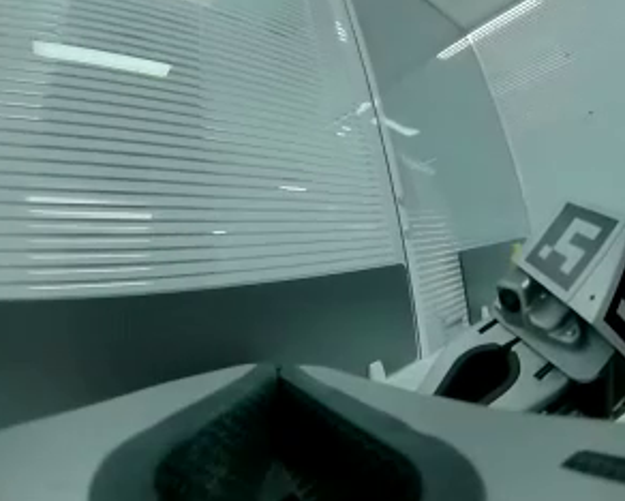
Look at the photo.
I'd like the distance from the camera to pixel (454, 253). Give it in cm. Approx. 100.6 centimetres.
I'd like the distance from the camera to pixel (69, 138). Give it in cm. Approx. 39.3 centimetres.
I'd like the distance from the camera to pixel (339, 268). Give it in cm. Approx. 70.4 centimetres.
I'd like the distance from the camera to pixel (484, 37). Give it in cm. Approx. 162.0 centimetres.
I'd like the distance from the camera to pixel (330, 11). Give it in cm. Approx. 86.5 centimetres.
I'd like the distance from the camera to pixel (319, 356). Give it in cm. Approx. 58.0 centimetres.
